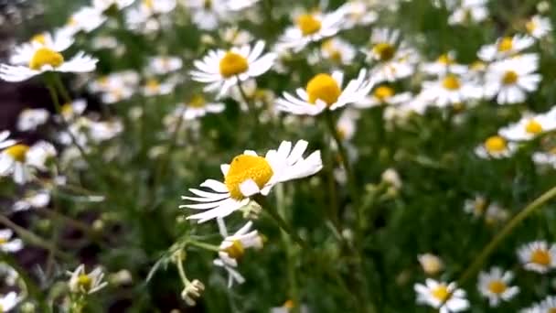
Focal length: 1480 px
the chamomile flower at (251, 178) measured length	23 mm
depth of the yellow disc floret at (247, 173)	230 mm
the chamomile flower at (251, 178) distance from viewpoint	229 mm
